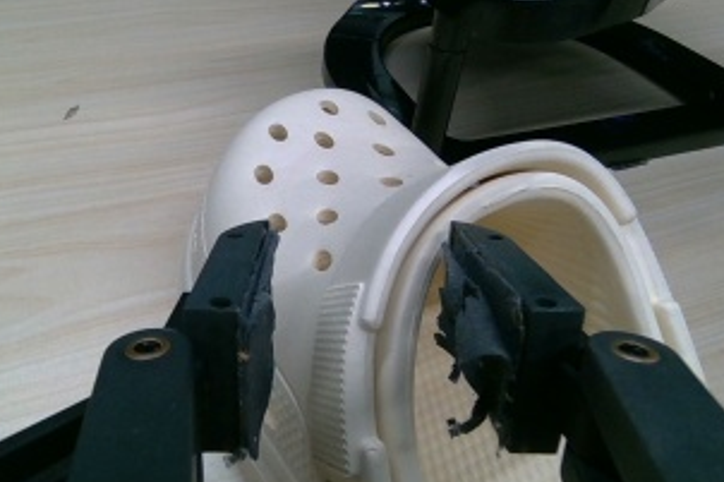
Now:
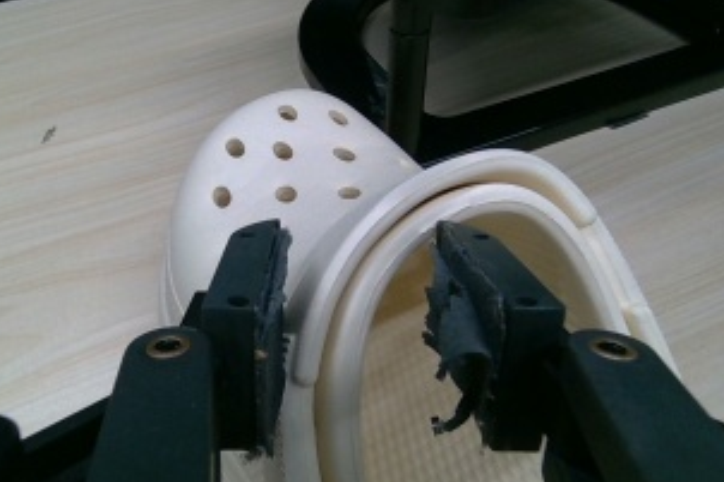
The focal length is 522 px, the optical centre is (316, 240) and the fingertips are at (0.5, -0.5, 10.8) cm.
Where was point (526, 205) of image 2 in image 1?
[575, 194]
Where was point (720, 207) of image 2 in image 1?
[711, 251]
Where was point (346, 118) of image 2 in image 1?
[384, 120]
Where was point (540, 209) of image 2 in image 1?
[587, 200]
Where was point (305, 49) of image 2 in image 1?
[330, 64]
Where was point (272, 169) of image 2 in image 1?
[314, 154]
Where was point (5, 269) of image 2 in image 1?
[20, 233]
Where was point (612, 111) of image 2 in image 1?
[616, 154]
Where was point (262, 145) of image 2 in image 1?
[304, 132]
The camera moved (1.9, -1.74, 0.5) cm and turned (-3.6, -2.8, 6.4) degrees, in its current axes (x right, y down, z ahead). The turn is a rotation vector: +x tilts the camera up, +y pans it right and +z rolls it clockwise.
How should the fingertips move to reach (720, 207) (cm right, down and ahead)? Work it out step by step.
Same point in image 1: (711, 251)
Lens distortion: small
Without the rotation = (711, 251) rotated by (3.6, 2.8, -6.4) degrees = (751, 171)
Parallax in y = 171 − 207 = -36 px
Pixels from centre = 171 − 240 = -69 px
Depth = (focal length × move down − pixels from centre × move ahead) / parallax = (522 × (-1.74) − (-69) × 0.5) / (-36) = (-908.28 − (-34.5)) / (-36) = -873.78 / (-36) = 24.3 cm
Right of the camera ≈ 19.0 cm
Down from the camera ≈ -1.5 cm
From the fingertips = (right, down, depth) − fingertips = (19.0, -1.5, 24.3) − (0.5, -0.5, 10.8) = (18.5, -1.0, 13.5) cm
Would the fingertips close on that exact spot? no
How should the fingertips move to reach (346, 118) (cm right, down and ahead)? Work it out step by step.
Same point in image 1: (384, 120)
Lens distortion: small
Without the rotation = (384, 120) rotated by (3.6, 2.8, -6.4) degrees = (395, 75)
Parallax in x = 395 − 346 = 49 px
Pixels from centre = 395 − 316 = 79 px
Depth = (focal length × move right − pixels from centre × move ahead) / parallax = (522 × 1.9 − 79 × 0.5) / 49 = (991.8 − 39.5) / 49 = 952.3 / 49 = 19.4 cm
Right of the camera = (x − centre x) × depth / focal length = (346 − 316) × 19.4 / 522 = 1.1 cm
Down from the camera = (y − centre y) × depth / focal length = (118 − 240) × 19.4 / 522 = -4.5 cm
From the fingertips = (right, down, depth) − fingertips = (1.1, -4.5, 19.4) − (0.5, -0.5, 10.8) = (0.6, -4.0, 8.6) cm
Would the fingertips close on that exact spot? no
